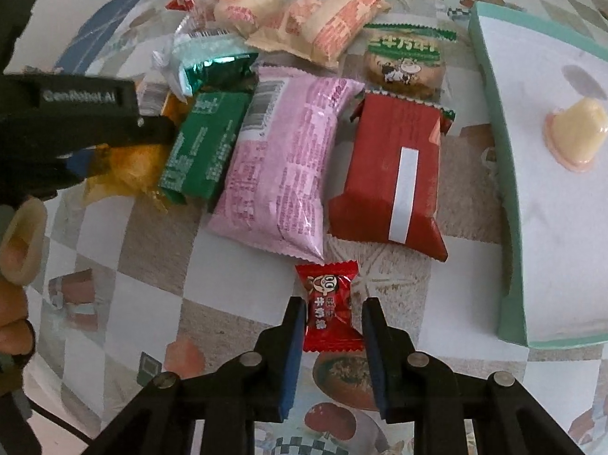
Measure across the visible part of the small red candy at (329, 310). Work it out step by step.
True size ≈ 4.0 cm
Edges: (326, 263), (333, 351)
Size in pixels = sqrt((333 - 326)^2 + (351 - 263)^2) = 88 px
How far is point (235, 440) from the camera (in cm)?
4.4
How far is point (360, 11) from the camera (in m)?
0.159
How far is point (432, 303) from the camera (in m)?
0.133
